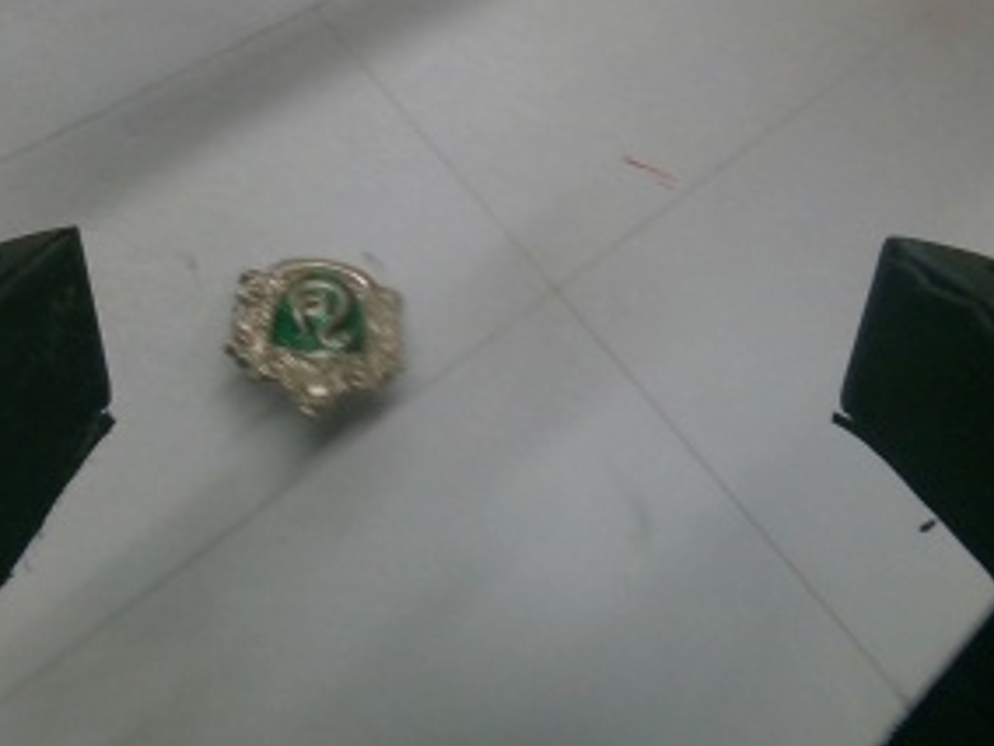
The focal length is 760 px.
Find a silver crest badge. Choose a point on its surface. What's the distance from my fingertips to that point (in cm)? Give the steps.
Where the fingertips would meet: pixel (457, 296), depth ≈ 10.8 cm
Silver crest badge: pixel (316, 320), depth ≈ 14.7 cm
Forward = object depth - fingertip depth = 14.7 - 10.8 = 3.9 cm
Right of the fingertips ≈ -2.5 cm
Down from the fingertips ≈ 0.3 cm
Distance = √(forward² + right² + down²) = √(3.9² + (-2.5)² + 0.3²) = 4.6 cm
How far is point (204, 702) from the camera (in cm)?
13.0
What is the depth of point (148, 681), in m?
0.130
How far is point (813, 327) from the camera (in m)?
0.176
